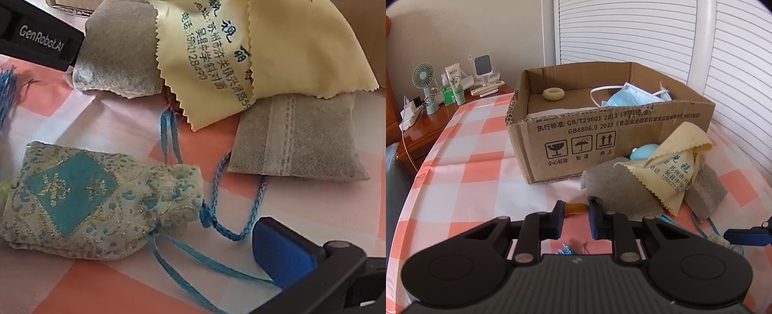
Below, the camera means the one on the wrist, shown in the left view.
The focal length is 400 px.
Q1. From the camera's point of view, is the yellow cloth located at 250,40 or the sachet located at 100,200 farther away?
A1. The yellow cloth

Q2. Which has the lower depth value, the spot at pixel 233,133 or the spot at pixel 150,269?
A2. The spot at pixel 150,269

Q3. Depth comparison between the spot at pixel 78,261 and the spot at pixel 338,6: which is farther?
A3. The spot at pixel 338,6

